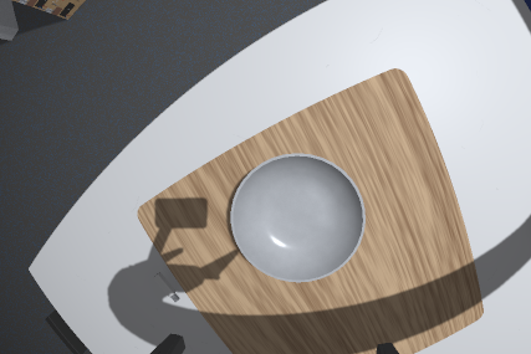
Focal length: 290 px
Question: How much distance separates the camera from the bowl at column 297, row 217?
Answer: 35.3 cm

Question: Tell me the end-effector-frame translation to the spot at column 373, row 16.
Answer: Right by 8.9 cm, up by 23.2 cm and forward by 26.9 cm

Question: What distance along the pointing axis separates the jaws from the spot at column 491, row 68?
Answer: 27.4 cm

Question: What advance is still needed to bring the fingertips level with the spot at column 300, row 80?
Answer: 27.0 cm

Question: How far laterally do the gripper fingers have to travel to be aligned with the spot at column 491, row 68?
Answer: Right by 26.2 cm

